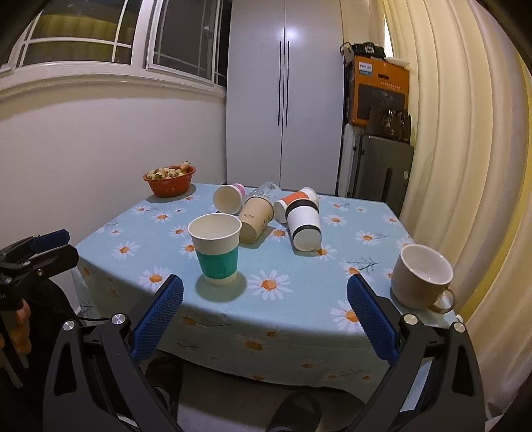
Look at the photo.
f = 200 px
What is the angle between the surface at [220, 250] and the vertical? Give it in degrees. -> 7°
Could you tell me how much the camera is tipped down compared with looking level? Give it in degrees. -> 26°
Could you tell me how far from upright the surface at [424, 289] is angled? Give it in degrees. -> 3°
